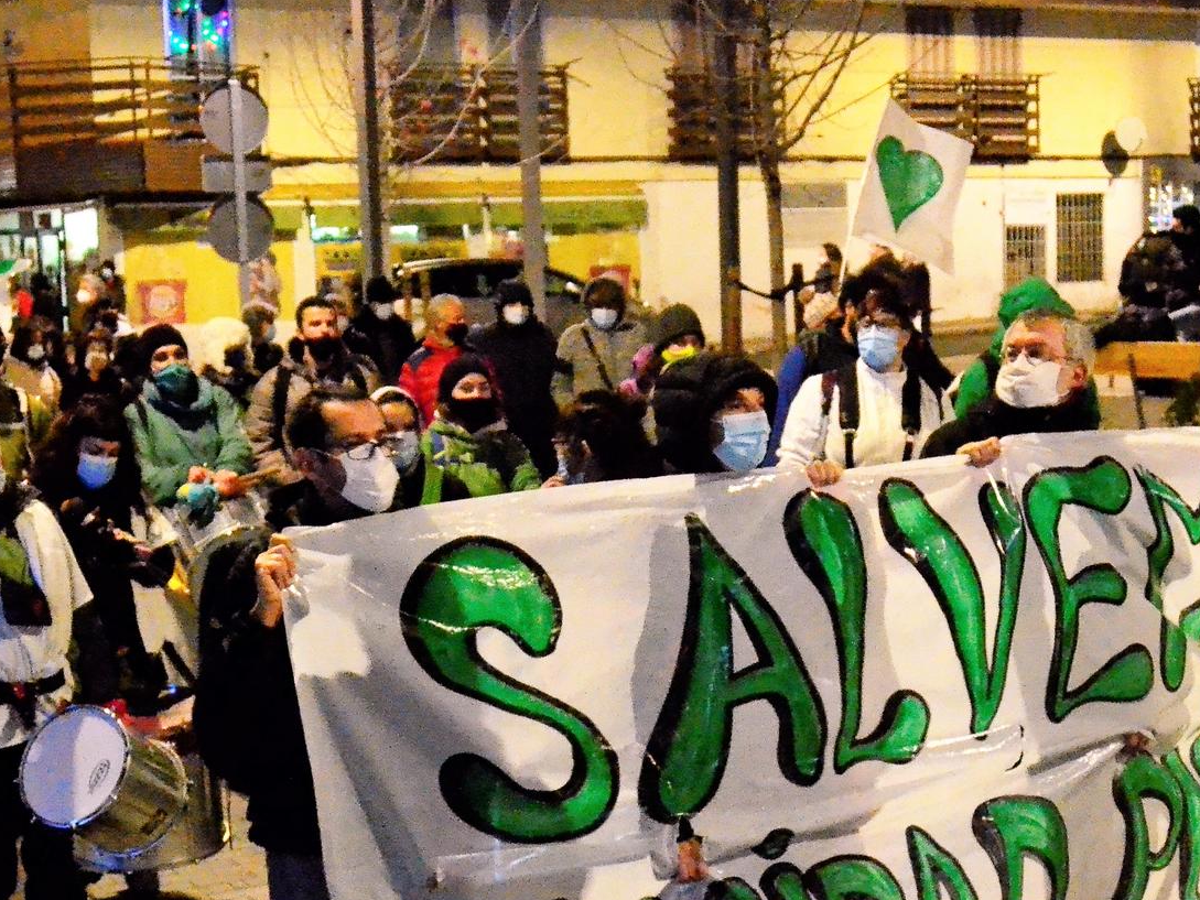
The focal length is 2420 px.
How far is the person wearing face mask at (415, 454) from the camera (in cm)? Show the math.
Edges: (392, 386), (420, 505)
Real size ≈ 28.0 cm
Size in pixels = sqrt((420 - 392)^2 + (505 - 386)^2) = 122 px
Depth = focal length * real size / size in pixels = 2420 * 28.0 / 122 = 555.4 cm
